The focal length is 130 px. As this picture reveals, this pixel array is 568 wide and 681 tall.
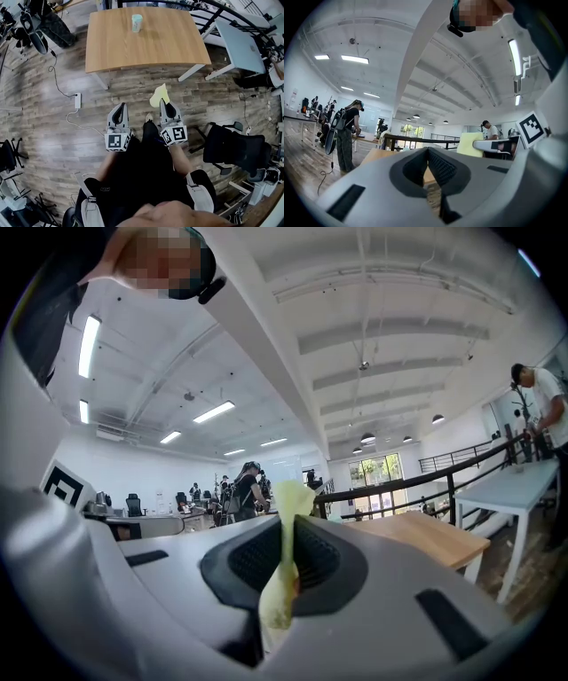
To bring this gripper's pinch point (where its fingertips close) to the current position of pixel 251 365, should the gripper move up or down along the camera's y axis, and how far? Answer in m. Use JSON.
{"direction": "up", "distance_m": 1.917}

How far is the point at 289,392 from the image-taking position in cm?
142.9

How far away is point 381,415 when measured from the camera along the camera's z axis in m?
4.99

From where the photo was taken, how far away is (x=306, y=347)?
2.14 meters

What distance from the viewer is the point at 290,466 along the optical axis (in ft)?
19.85

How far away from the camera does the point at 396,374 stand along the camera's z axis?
304.0cm

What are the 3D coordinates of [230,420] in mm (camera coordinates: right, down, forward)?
(-2202, -1150, 4767)

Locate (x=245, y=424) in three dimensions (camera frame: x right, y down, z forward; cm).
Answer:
(-176.2, -109.7, 527.0)

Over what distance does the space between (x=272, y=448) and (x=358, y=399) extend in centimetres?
420.0

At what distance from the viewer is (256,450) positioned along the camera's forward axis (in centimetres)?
637.2

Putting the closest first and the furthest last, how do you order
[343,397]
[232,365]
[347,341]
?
[347,341], [232,365], [343,397]

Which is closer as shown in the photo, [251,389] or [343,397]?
[251,389]

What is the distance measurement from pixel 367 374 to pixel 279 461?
15.623 ft

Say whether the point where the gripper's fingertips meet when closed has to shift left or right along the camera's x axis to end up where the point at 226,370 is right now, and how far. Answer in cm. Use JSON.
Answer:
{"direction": "left", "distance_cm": 136.2}

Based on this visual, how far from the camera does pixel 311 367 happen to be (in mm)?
2893

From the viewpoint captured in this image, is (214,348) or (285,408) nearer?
(214,348)

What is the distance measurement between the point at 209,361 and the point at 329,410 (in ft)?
13.26

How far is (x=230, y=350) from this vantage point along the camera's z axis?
2082 millimetres

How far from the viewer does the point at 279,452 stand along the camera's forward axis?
622.8cm

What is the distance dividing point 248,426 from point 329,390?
3520mm

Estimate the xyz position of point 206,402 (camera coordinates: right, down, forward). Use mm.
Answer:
(-2418, -1417, 3459)

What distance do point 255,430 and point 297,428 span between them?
1.89 metres

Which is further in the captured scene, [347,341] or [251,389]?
[251,389]

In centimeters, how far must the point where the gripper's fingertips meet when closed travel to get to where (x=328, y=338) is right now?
294.3

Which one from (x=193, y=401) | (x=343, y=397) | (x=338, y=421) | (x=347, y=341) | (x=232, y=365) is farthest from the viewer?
(x=338, y=421)

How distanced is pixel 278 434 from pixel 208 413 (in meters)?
3.80

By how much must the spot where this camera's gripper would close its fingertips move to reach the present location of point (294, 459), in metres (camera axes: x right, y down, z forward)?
(0.267, 0.344, 5.965)
